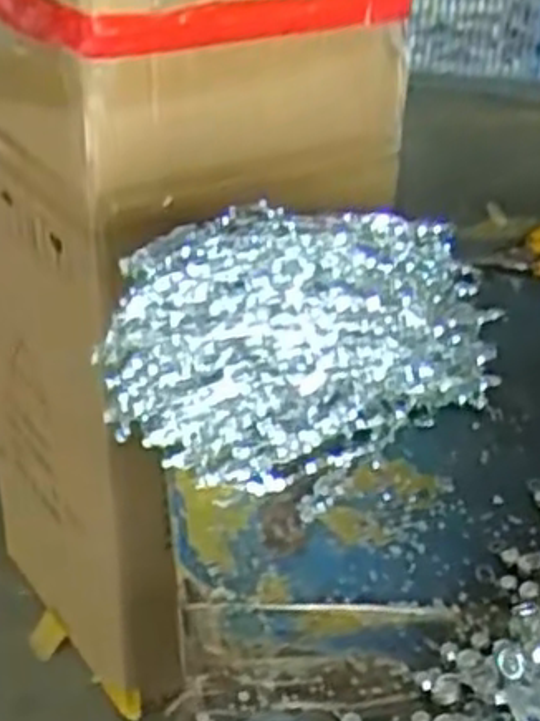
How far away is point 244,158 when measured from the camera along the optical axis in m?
0.876

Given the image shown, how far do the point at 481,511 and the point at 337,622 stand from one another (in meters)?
0.112

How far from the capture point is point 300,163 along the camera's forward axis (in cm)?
91.1

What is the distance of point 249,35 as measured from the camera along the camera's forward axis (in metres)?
0.845

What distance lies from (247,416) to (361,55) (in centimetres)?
43.8

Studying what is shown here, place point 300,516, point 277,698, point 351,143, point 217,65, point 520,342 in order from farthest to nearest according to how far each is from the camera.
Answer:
point 351,143 > point 217,65 > point 520,342 > point 300,516 > point 277,698

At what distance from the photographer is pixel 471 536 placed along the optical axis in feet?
1.603

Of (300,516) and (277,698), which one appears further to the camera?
(300,516)

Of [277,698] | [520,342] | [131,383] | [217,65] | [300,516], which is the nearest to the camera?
[277,698]

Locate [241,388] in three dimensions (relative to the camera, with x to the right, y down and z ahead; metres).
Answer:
(-0.015, 0.015, 0.521)

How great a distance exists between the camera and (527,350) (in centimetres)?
63.0

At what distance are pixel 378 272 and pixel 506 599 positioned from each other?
0.673 ft

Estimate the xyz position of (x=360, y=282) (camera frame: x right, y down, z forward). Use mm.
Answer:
(50, -42, 557)

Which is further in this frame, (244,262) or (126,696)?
(126,696)

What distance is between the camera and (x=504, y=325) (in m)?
0.650

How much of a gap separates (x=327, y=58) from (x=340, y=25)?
0.056 metres

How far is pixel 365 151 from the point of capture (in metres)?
0.947

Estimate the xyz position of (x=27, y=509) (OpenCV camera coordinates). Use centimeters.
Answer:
(-32.1, 19.7, 130.4)

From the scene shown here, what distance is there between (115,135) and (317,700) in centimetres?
53.2

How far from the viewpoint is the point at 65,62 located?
829 millimetres

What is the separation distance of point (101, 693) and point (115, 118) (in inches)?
28.94

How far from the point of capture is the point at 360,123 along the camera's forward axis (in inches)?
35.68
